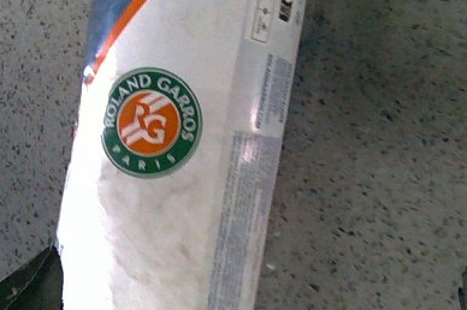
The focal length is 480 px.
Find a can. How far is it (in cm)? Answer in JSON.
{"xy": [178, 200], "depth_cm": 13.4}
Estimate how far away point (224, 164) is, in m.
0.136
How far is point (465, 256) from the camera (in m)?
0.171
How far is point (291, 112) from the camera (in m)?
0.194
